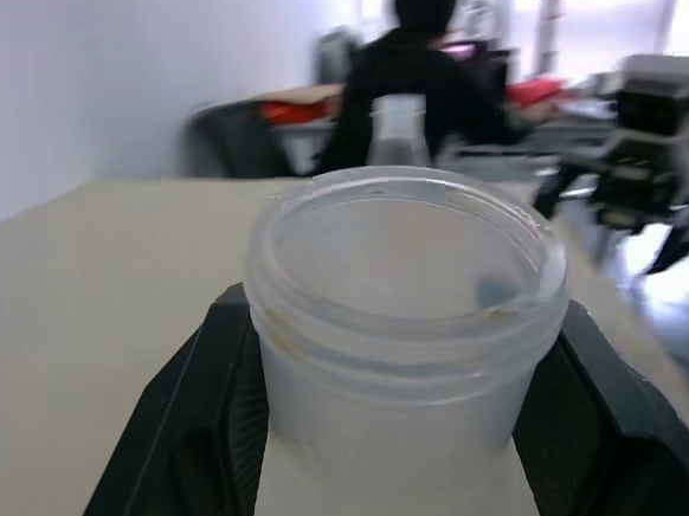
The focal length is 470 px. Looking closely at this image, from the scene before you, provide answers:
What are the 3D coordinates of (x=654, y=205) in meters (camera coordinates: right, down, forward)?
(0.205, -0.035, 0.303)

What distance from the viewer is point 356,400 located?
6.2 centimetres

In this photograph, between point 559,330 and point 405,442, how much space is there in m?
0.03

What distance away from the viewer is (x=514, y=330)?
6.2 cm

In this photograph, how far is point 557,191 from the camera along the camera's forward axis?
32.6 centimetres

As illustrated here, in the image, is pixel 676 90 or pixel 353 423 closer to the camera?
pixel 353 423

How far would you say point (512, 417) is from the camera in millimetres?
72

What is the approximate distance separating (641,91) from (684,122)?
0.03 metres

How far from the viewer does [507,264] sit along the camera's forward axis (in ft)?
0.25

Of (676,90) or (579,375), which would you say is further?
(676,90)

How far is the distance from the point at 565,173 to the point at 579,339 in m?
0.29

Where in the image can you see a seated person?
[416,75]

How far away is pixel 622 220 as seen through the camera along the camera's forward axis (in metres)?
0.32

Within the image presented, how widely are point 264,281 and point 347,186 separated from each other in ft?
0.10

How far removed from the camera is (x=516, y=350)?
0.06 m

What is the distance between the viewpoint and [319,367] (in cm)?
6.2

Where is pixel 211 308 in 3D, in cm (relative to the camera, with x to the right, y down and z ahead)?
(-2.1, 0.8, 7.5)

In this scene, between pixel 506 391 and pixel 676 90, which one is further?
pixel 676 90
